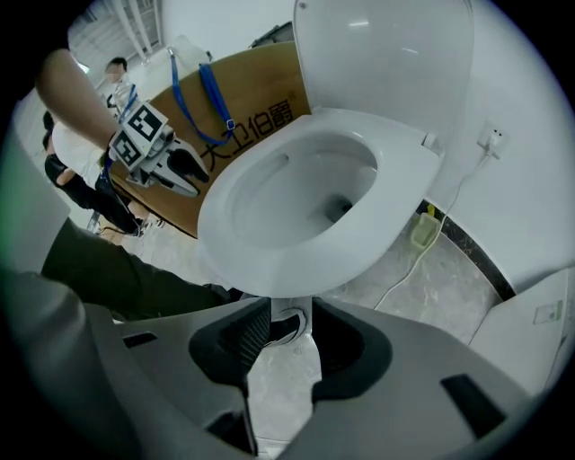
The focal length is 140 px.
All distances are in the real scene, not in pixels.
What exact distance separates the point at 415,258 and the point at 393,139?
0.51m

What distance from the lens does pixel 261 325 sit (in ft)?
0.31

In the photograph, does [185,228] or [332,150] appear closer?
[332,150]

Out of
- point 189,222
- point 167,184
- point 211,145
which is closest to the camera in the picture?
point 167,184

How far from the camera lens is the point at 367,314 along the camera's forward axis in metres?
0.07

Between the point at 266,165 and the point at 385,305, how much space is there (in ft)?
2.10

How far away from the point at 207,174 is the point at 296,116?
0.40m

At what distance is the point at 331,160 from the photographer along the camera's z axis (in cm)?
34.6

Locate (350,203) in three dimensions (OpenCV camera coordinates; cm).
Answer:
(20.0, -9.1, 41.9)

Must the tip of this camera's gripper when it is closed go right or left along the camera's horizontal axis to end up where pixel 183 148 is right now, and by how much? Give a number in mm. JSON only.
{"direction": "left", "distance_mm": 217}

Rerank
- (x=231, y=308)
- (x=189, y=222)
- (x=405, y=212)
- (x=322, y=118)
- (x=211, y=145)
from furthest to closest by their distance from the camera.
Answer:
(x=189, y=222) → (x=211, y=145) → (x=322, y=118) → (x=405, y=212) → (x=231, y=308)

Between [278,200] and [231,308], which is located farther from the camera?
[278,200]

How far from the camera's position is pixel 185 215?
40.3 cm

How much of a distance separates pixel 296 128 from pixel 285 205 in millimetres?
213

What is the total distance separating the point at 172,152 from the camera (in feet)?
0.65

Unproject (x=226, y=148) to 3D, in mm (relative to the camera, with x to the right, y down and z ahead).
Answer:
(-195, -257, 362)

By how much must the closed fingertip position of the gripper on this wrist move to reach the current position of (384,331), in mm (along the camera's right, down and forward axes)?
(57, -1, -54)

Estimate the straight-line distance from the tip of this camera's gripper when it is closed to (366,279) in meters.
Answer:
0.51

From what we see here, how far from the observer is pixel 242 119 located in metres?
0.33

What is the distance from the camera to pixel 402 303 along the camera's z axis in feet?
1.34

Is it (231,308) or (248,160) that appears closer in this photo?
(231,308)

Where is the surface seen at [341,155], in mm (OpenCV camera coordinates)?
(134, -195, 312)

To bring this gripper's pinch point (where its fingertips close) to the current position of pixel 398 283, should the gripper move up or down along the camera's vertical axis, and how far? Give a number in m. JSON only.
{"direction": "down", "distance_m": 0.154}

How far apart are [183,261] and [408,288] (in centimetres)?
126.3

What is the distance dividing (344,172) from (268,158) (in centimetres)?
21.3

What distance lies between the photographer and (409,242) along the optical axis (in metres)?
0.47

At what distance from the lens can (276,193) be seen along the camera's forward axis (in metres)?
0.38
